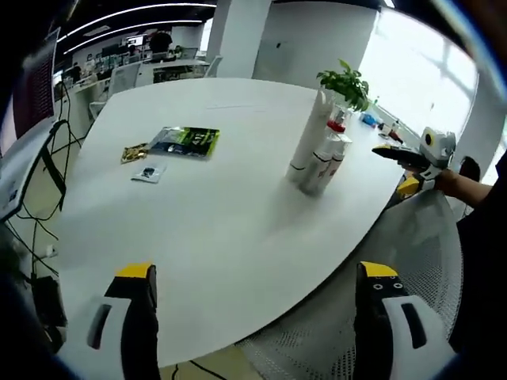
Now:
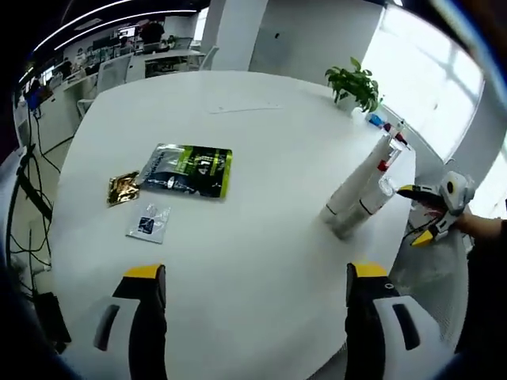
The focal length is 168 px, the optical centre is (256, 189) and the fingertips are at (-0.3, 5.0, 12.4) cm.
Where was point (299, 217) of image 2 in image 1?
[270, 176]
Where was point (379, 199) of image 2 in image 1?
[330, 147]
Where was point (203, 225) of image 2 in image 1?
[191, 173]
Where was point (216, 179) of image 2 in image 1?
[205, 146]
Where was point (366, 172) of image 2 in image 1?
[314, 127]
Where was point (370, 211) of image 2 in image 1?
[323, 159]
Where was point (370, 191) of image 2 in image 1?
[320, 142]
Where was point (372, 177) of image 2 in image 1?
[320, 130]
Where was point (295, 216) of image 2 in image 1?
[265, 174]
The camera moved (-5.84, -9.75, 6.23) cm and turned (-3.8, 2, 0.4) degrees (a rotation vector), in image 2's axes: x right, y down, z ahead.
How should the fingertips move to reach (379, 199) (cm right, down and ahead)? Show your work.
In image 1: (330, 147)
Lens distortion: too large to triangulate
Depth ≈ 18.0 cm
Right of the camera ≈ 16.5 cm
Down from the camera ≈ 1.4 cm
Offset = (right, down, depth) − fingertips = (16.5, 1.4, 18.0) − (-0.3, 5.0, 12.4) = (16.8, -3.6, 5.6) cm
Would the fingertips close on that exact spot? no
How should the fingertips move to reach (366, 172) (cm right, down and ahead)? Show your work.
In image 1: (314, 127)
Lens distortion: too large to triangulate
Depth ≈ 18.0 cm
Right of the camera ≈ 14.0 cm
Down from the camera ≈ -2.1 cm
Offset = (right, down, depth) − fingertips = (14.0, -2.1, 18.0) − (-0.3, 5.0, 12.4) = (14.3, -7.1, 5.6) cm
Would the fingertips close on that exact spot? no
